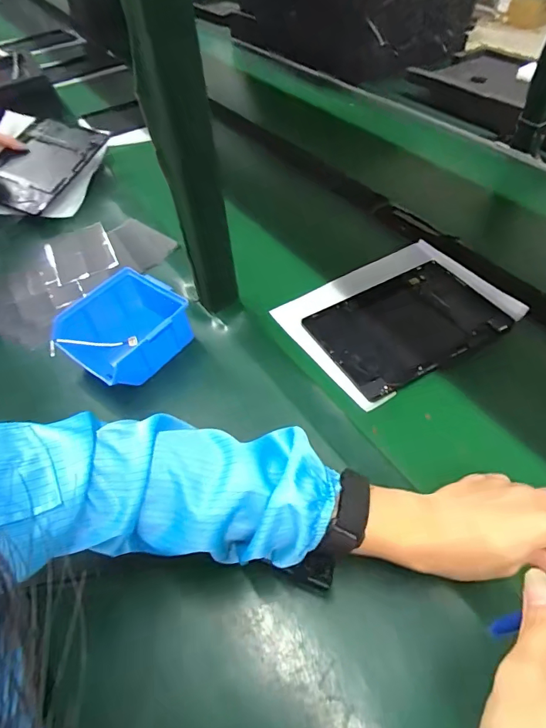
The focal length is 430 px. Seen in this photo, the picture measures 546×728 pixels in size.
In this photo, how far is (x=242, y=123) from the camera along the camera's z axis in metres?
0.911

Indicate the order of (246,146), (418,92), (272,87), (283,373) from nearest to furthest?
1. (283,373)
2. (246,146)
3. (418,92)
4. (272,87)

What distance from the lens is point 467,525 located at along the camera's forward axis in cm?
33.7

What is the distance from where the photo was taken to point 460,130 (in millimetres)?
883

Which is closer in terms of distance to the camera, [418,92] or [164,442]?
[164,442]

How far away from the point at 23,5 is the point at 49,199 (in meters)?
1.747

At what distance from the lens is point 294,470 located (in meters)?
0.314

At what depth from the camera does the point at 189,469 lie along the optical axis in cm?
31.5

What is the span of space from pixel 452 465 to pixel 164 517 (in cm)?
29.6

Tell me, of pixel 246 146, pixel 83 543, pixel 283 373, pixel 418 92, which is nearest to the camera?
pixel 83 543

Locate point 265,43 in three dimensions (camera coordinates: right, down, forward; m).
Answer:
(-0.022, -0.954, 1.284)

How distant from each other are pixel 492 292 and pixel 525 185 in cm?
38.1

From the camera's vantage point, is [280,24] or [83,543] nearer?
[83,543]

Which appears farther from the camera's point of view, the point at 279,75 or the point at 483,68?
the point at 279,75

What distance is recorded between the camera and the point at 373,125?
1.004 m

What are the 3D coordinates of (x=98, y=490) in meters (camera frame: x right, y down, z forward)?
(-0.120, 0.087, 0.297)

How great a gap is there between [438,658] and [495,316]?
402 mm

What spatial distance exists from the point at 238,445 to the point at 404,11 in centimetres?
123.4

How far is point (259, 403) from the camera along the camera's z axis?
51.1 centimetres

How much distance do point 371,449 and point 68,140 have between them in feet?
2.610

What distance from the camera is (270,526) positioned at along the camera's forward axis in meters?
0.308

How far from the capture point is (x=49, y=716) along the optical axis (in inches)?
14.36

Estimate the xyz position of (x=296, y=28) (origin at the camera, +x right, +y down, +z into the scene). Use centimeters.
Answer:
(6.6, -93.4, 120.0)
